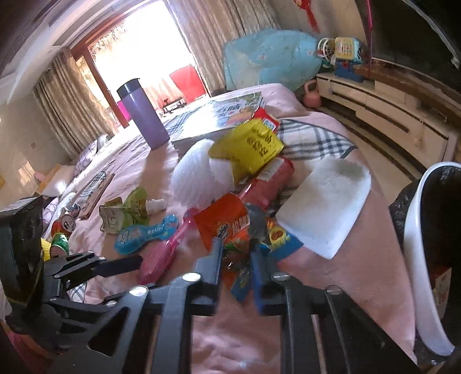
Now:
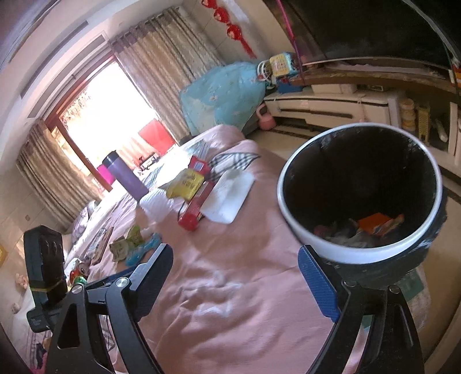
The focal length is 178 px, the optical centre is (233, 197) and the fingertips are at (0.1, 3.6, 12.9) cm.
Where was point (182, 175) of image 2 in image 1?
[248, 128]
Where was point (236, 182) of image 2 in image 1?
[354, 184]
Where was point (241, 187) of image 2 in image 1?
[356, 196]
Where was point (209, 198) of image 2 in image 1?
[304, 194]
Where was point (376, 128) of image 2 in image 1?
out of view
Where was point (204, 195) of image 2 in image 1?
[277, 180]
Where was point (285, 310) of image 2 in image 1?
out of view
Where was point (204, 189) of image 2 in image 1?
[278, 167]
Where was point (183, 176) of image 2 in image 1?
[251, 131]
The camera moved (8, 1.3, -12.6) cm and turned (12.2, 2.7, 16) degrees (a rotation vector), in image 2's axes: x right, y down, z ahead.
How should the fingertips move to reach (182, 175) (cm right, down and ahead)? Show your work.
Same point in image 1: (248, 128)
Lens distortion: small
Corrected for the turn = (248, 128) rotated by (-12.2, -2.7, -16) degrees = (226, 168)
Shift in x = 226 − 182 = 44 px
Pixels from centre = 226 − 233 = -7 px
Depth = (focal length × move right − pixels from centre × move ahead) / shift = (178 × 8 − (-7) × (-12.6)) / 44 = (1424 − 88.2) / 44 = 1335.8 / 44 = 30.4 cm
Right of the camera ≈ -9.1 cm
Down from the camera ≈ -3.9 cm
Offset = (right, down, depth) − fingertips = (-9.1, -3.9, 30.4) − (0.1, 3.6, 12.9) = (-9.2, -7.5, 17.5) cm
Is that point where the fingertips would close? no
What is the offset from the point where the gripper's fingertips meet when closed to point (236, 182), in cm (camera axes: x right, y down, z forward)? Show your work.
Same point in image 1: (354, 184)
Lens distortion: too large to triangulate
Estimated depth ≈ 23.9 cm
Right of the camera = (x − centre x) × depth / focal length = (236 − 233) × 23.9 / 178 = 0.4 cm
Down from the camera = (y − centre y) × depth / focal length = (182 − 197) × 23.9 / 178 = -2.0 cm
Offset = (right, down, depth) − fingertips = (0.4, -2.0, 23.9) − (0.1, 3.6, 12.9) = (0.3, -5.6, 11.0) cm
Is that point where the fingertips would close? no
